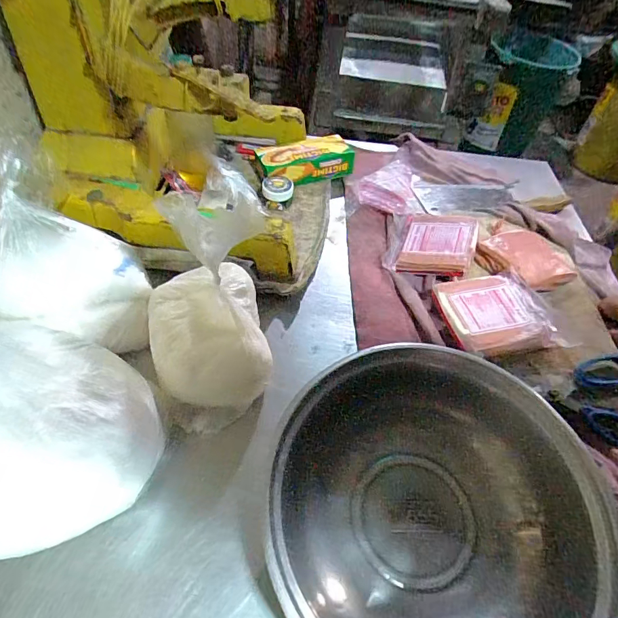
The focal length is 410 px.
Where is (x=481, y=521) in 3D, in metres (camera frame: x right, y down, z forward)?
(0.164, 0.202, 0.391)

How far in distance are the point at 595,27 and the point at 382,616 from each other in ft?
8.01

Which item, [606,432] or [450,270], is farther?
[450,270]

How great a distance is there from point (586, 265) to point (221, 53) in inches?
27.17

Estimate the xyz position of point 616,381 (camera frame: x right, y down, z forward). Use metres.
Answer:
(0.357, 0.084, 0.475)

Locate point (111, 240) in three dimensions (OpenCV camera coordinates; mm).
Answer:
(-227, -79, 472)

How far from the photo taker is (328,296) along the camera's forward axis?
1.871 feet

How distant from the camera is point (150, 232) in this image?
0.52 metres

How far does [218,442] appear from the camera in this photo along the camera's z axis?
0.43 metres

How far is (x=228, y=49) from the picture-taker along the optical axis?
2.258 feet

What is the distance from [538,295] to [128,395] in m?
0.49

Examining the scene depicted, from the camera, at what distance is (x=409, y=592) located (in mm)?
357

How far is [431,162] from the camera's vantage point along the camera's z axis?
30.50 inches

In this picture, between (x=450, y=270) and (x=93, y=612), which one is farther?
(x=450, y=270)

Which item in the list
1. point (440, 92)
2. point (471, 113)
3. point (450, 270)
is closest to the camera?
point (450, 270)

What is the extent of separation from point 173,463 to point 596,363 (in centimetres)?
48.8

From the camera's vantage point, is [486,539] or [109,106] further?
[109,106]

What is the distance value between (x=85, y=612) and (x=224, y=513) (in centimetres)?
12.7

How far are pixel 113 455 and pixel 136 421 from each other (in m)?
0.04

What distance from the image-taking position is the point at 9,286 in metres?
0.42

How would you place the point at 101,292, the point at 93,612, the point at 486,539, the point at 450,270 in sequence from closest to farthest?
the point at 93,612 < the point at 486,539 < the point at 101,292 < the point at 450,270

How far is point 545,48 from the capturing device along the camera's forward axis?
1.76 metres

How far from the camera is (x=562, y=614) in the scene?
1.082ft
